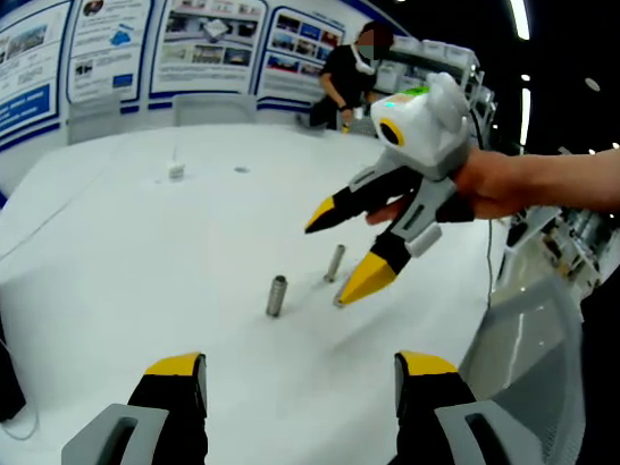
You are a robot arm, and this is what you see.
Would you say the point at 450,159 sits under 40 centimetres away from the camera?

yep

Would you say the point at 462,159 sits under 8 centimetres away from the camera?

nope

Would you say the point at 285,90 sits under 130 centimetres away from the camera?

nope

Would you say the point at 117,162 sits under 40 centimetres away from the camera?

nope

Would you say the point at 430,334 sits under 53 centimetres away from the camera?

yep

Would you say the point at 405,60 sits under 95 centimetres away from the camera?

nope

